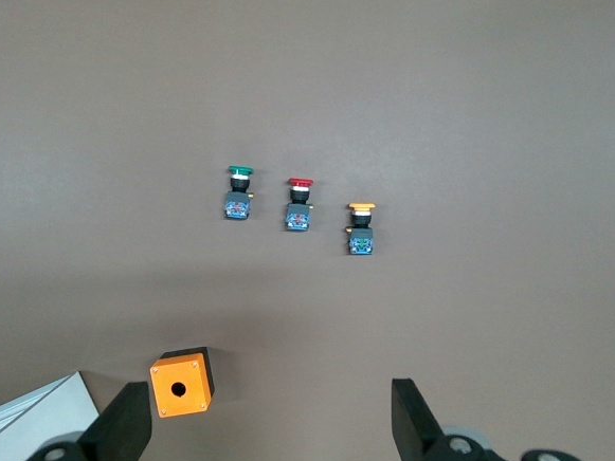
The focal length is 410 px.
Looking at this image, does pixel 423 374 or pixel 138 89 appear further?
pixel 423 374

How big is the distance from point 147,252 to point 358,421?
0.44 meters

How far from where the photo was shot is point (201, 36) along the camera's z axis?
0.61m

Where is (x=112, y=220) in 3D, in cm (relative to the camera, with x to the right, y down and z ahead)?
(-30.5, -1.6, 63.2)

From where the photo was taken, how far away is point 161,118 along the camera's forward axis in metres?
0.62

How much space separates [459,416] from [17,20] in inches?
36.53

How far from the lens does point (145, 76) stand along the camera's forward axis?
61.8 cm

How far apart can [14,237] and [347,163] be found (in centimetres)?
53.5

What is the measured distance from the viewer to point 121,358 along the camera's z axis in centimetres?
64.5

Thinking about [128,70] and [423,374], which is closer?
[128,70]

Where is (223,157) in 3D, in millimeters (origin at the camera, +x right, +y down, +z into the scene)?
(-129, -113, 630)

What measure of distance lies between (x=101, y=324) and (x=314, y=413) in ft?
1.23

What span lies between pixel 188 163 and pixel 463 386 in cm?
56.6

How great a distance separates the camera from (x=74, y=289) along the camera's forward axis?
0.64 metres

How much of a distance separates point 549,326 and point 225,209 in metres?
0.55

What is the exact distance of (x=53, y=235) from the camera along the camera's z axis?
63.0 cm

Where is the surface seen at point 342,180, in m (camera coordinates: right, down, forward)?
(0.053, -0.077, 0.637)

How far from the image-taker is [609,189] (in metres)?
0.65

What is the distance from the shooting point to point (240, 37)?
2.024 feet

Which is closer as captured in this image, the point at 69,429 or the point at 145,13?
the point at 69,429

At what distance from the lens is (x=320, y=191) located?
25.10 inches
